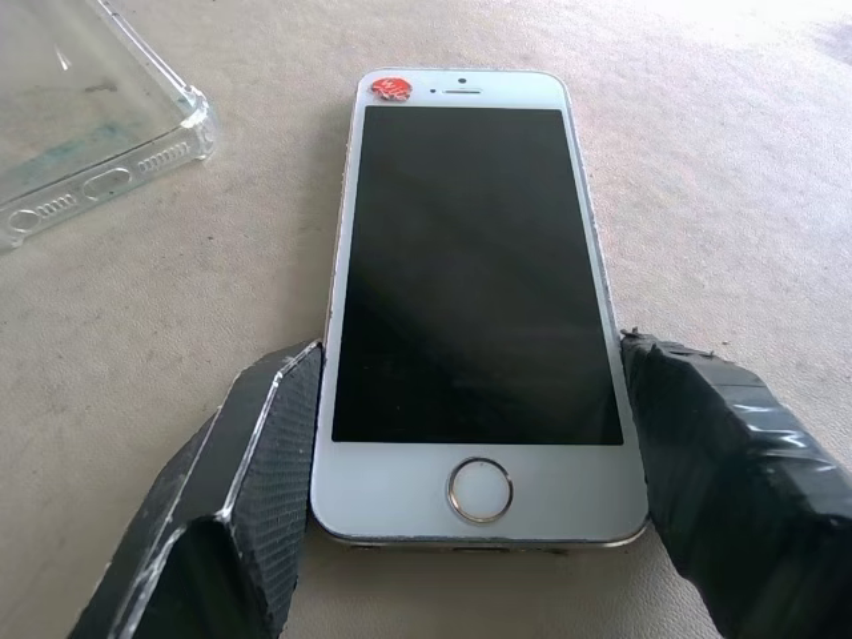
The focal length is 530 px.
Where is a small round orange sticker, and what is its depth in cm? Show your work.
Location: (394, 89)
Opposite edges: (372, 89), (412, 89)
Size in the image = 412 - 372 = 40 px
Actual size ≈ 1.0 cm
Depth = focal length * actual size / size in the image = 530 * 1.0 / 40 = 13.2 cm
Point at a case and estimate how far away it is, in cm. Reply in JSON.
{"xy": [99, 116], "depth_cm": 13.8}
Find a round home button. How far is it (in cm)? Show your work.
Location: (481, 489)
Opposite edges: (456, 466), (503, 513)
Size in the image = sqrt((503 - 456)^2 + (513 - 466)^2) = 66 px
Actual size ≈ 1.0 cm
Depth = focal length * actual size / size in the image = 530 * 1.0 / 66 = 8.0 cm
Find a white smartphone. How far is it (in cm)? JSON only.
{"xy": [477, 422], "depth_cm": 9.1}
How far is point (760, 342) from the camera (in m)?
0.111
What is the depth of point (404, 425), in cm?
9.0
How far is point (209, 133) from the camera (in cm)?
13.9
